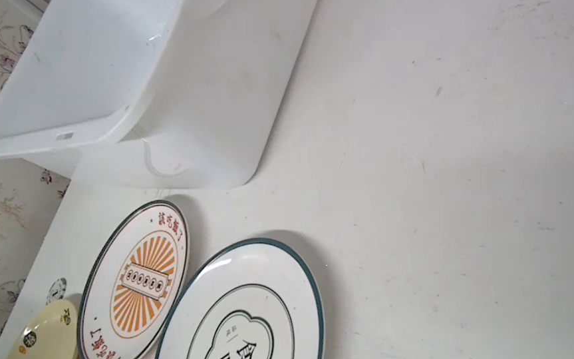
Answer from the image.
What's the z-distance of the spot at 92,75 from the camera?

Approximately 28.1 inches.

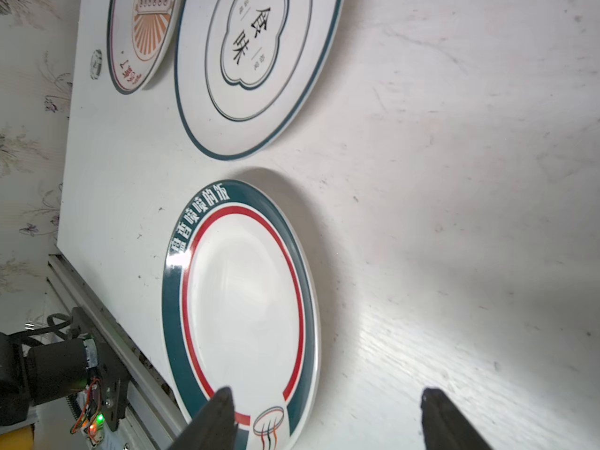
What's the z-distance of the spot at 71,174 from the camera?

Approximately 22.2 inches.

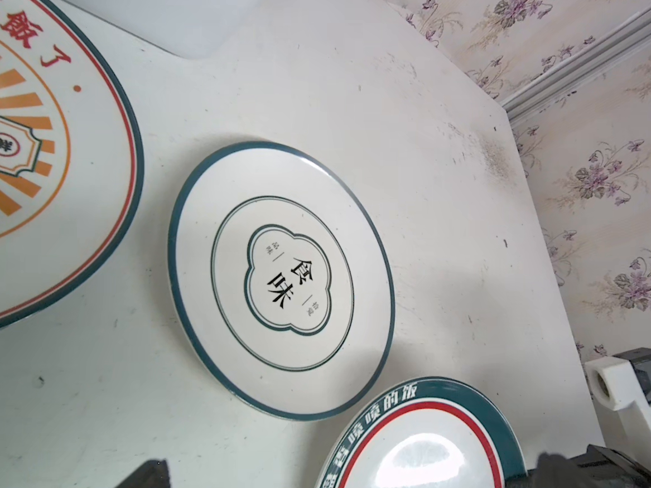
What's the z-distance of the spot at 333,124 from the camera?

Approximately 14.3 inches.

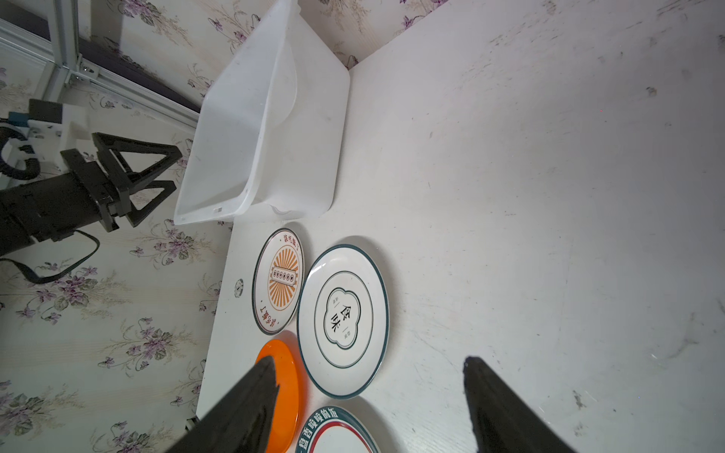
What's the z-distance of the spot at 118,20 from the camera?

Approximately 20.6 inches.

